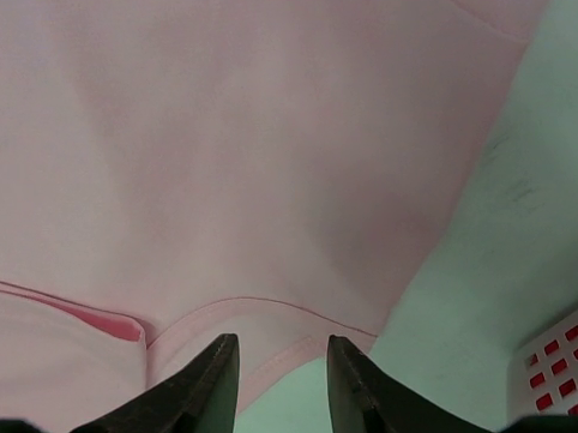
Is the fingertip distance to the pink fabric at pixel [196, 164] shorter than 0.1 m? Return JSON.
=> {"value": true}
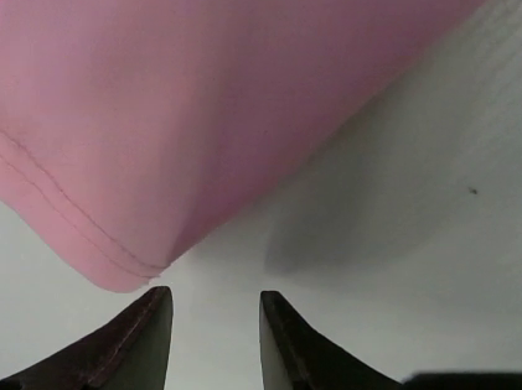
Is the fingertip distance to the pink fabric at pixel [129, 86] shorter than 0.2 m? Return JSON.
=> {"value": true}
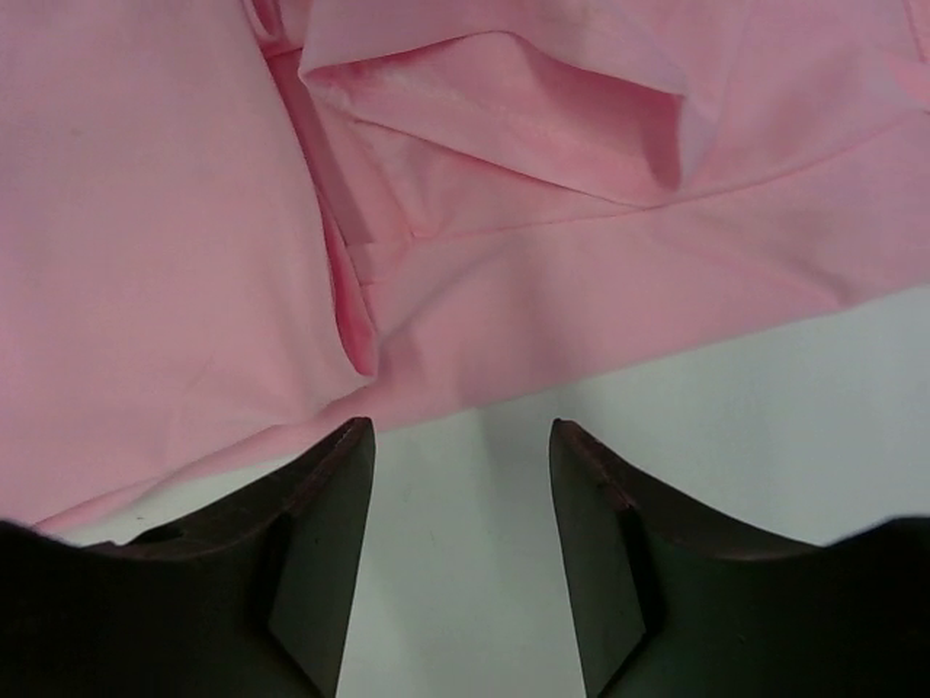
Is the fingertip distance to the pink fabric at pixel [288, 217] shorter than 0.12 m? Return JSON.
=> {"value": true}
